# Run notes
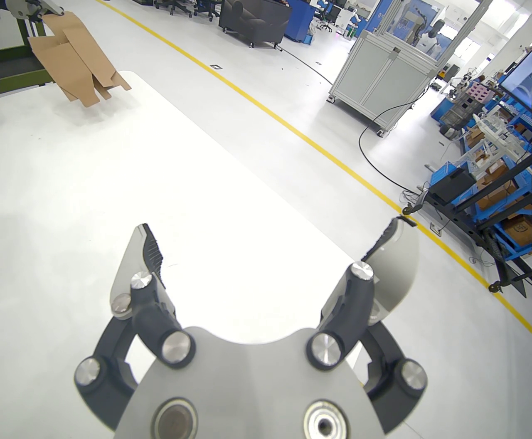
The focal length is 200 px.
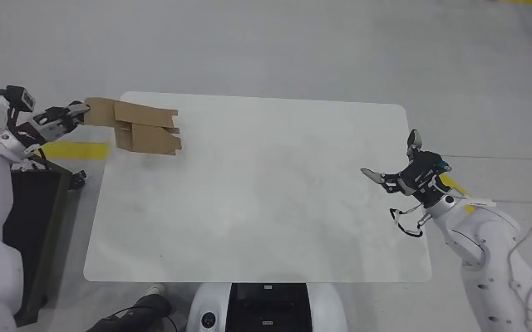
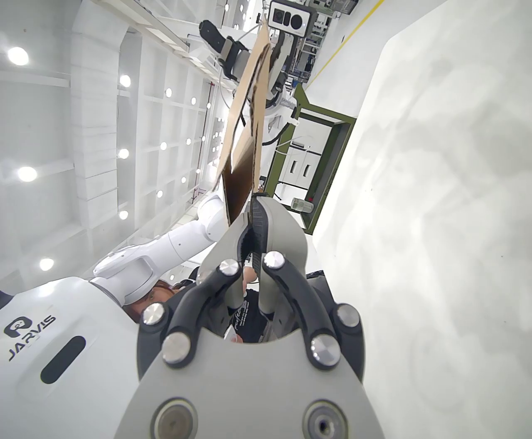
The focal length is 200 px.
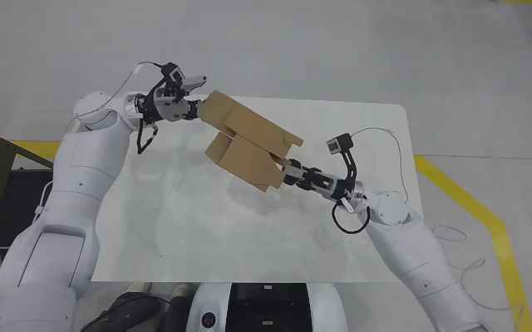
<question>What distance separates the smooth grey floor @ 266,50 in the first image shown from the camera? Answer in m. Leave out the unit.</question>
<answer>3.37</answer>
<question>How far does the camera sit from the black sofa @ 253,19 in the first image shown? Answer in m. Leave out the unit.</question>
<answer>3.00</answer>
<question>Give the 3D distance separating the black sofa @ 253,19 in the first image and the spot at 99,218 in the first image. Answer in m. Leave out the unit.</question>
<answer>4.08</answer>
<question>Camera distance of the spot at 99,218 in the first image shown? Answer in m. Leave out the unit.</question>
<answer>0.37</answer>
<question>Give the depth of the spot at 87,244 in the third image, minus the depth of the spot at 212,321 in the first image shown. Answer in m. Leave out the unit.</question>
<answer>3.74</answer>
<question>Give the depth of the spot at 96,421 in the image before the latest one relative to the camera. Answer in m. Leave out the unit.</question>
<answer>0.24</answer>
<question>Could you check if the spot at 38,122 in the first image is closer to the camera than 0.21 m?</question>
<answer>No.</answer>
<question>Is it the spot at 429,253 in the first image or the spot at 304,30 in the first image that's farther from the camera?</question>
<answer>spot at 304,30 in the first image</answer>
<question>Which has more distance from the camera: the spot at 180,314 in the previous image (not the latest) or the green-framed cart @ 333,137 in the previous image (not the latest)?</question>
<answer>green-framed cart @ 333,137 in the previous image (not the latest)</answer>
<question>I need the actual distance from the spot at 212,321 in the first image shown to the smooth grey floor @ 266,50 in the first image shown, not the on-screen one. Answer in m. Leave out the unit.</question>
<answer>4.30</answer>
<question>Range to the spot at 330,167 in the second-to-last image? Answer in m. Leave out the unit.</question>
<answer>1.29</answer>
